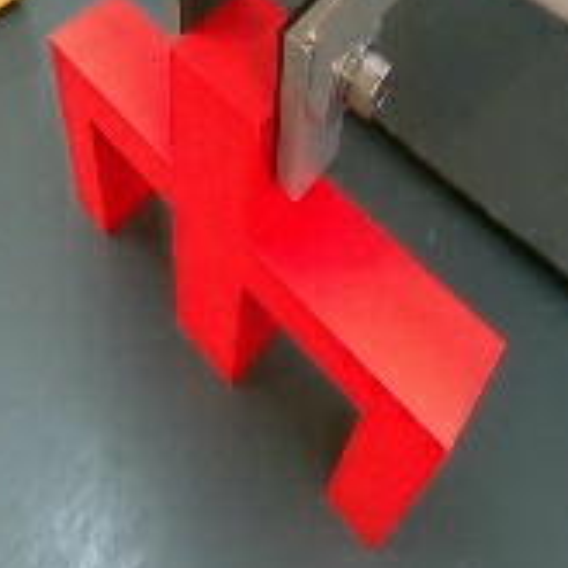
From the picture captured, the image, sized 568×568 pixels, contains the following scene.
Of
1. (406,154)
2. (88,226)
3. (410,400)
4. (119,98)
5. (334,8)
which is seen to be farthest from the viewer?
(406,154)

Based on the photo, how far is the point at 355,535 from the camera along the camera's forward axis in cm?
18.8

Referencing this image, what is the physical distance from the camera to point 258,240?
15.2cm

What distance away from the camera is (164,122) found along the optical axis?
0.546 feet

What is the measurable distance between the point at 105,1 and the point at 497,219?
184 millimetres

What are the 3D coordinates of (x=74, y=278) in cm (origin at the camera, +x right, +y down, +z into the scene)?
(-8.5, -0.1, 21.2)

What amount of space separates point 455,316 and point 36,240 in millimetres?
164

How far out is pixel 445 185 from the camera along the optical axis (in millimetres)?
262

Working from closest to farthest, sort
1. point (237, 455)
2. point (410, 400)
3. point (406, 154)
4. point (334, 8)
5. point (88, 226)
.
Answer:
point (334, 8), point (410, 400), point (237, 455), point (88, 226), point (406, 154)

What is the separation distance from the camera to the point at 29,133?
24.0 cm

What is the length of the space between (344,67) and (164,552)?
0.127 m

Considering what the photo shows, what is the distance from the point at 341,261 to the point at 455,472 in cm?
8.7

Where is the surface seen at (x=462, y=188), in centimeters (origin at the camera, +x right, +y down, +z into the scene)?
(7.9, -3.2, 24.9)

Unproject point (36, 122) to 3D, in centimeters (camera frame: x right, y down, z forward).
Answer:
(-11.8, -5.8, 24.3)

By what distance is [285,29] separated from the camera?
0.112 meters

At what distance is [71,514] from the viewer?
0.175 m

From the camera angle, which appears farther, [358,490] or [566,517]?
[566,517]

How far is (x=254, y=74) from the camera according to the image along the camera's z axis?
13.2 centimetres

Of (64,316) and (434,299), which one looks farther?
(64,316)

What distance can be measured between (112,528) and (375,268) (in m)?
0.105

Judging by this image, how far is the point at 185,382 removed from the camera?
0.201 meters

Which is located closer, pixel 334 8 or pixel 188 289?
pixel 334 8

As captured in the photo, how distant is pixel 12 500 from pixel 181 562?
5.9cm
